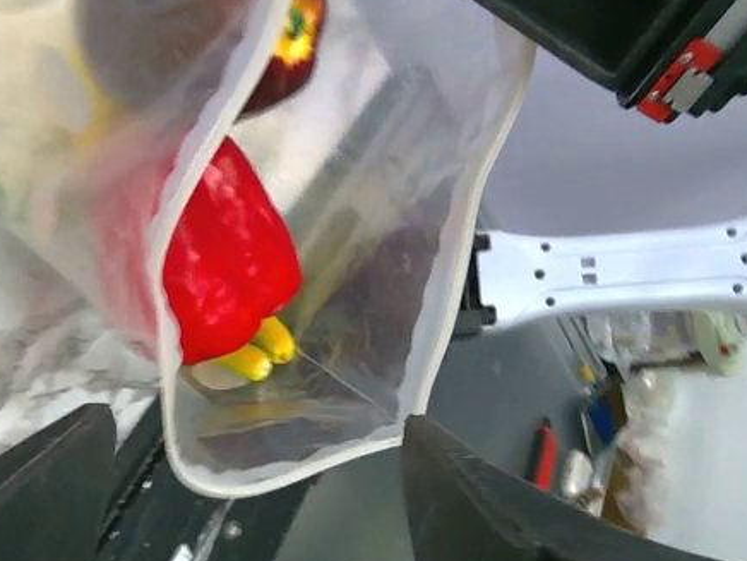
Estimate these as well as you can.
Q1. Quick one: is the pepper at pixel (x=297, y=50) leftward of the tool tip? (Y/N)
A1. N

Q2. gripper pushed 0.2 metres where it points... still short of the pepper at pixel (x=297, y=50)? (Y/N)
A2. N

